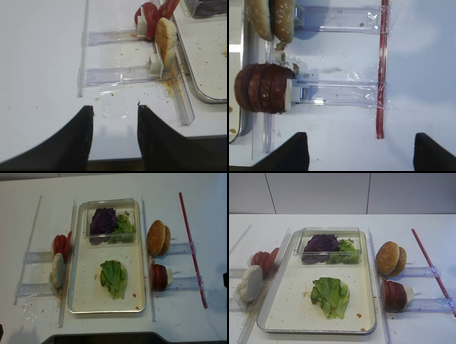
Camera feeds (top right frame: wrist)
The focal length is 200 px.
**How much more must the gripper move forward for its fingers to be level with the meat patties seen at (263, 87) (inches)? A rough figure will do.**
5 in more.

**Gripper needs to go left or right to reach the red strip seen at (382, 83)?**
Right.

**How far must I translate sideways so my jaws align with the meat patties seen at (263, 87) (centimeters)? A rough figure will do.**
Looks like 11 cm left.

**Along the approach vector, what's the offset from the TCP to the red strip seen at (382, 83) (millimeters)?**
Approx. 178 mm.

